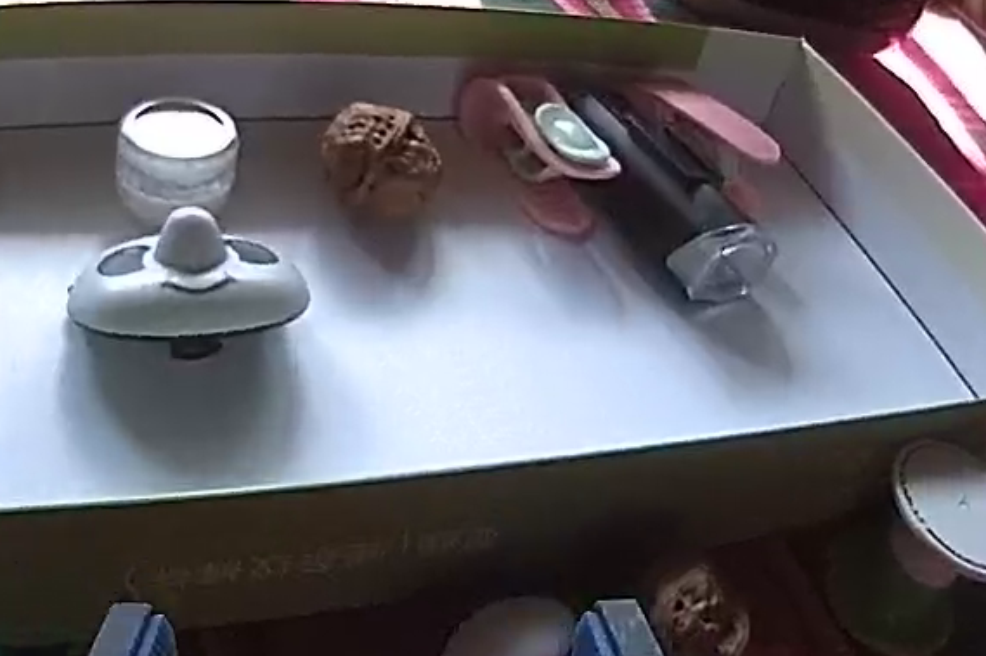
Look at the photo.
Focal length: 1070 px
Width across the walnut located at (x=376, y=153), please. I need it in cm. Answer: 2.8 centimeters.
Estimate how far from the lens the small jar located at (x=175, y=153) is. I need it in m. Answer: 0.223 meters.
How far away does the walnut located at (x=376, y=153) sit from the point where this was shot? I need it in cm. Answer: 23.1 centimeters.
